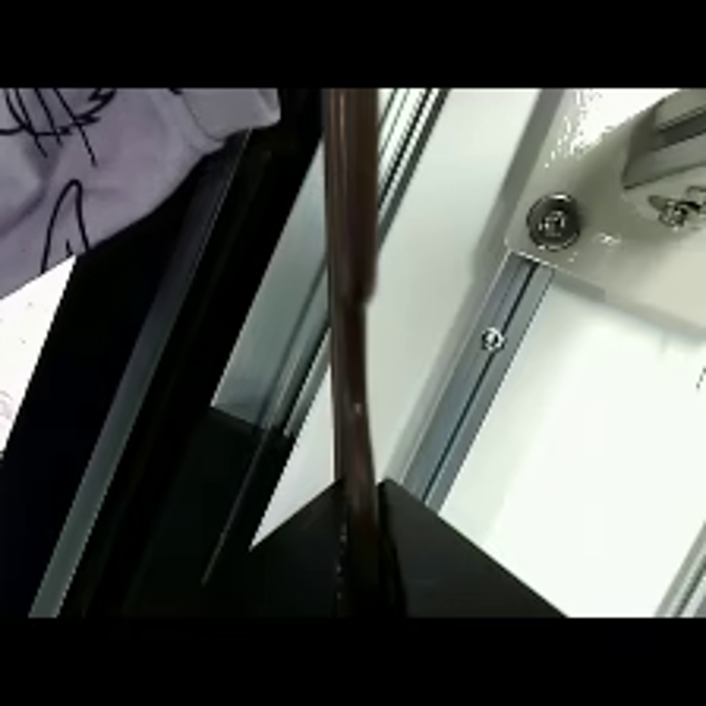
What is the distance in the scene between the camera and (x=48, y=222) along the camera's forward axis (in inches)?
11.75

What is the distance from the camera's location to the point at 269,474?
314mm

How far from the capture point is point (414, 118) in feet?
0.938

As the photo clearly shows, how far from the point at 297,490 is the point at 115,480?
8.5 centimetres

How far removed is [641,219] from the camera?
26.3 centimetres

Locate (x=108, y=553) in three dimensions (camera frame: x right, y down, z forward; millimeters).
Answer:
(-101, 85, 343)

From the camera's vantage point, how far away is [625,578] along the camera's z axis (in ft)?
1.019

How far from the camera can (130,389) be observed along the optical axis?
0.326 m

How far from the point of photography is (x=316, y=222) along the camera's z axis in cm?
30.2

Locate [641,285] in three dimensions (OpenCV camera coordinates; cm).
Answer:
(11.3, -3.0, 27.5)

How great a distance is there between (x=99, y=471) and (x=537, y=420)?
190mm

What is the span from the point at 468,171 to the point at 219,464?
153 mm

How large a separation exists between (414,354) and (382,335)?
1.5 centimetres

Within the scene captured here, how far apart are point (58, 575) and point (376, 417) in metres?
0.169

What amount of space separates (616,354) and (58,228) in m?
0.224

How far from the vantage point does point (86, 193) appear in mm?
293

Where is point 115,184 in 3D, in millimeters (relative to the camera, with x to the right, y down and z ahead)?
(-83, -70, 291)

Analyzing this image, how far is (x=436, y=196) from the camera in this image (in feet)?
0.947
